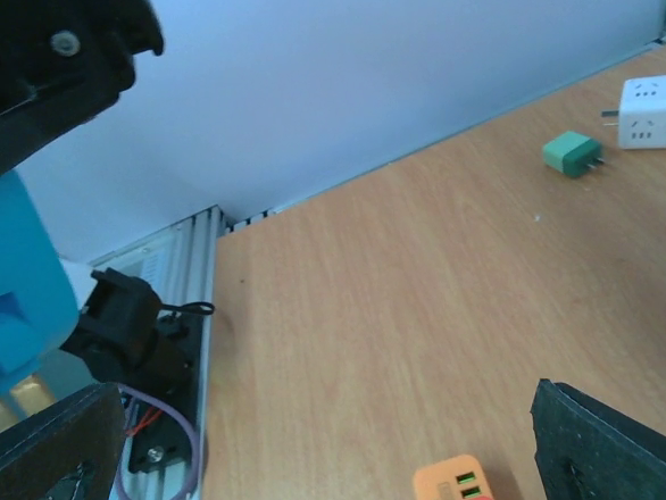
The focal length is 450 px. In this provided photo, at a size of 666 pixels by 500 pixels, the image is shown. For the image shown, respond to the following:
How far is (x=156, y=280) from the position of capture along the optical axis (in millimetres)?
656

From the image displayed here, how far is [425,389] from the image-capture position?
389 mm

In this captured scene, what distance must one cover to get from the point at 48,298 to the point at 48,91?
0.203 ft

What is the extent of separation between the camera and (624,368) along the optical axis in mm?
340

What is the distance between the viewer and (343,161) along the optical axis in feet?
2.311

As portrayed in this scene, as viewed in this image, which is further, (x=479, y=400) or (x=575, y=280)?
(x=575, y=280)

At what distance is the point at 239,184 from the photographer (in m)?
0.709

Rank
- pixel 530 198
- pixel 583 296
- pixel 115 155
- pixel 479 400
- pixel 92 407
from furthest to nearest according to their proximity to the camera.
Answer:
pixel 115 155 > pixel 530 198 > pixel 583 296 > pixel 479 400 > pixel 92 407

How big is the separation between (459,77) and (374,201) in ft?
0.758

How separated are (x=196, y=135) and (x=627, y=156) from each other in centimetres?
54.5

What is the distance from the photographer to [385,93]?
64.3cm

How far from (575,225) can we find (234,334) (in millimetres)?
384

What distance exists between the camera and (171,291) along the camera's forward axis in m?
0.620

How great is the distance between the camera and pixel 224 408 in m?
0.457

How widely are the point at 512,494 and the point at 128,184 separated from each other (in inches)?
24.91

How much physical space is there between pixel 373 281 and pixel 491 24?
1.292ft

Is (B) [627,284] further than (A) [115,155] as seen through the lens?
No

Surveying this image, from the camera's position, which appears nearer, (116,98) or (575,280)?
(116,98)

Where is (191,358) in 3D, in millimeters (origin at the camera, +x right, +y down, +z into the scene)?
(-160, 123, 502)

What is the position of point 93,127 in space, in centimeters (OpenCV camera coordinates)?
(-33.2, -16.9, 60.8)

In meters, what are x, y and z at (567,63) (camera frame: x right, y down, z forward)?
(0.344, -0.274, 0.655)

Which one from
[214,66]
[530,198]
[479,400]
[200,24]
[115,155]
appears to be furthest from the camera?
[115,155]

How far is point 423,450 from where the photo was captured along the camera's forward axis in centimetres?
35.5
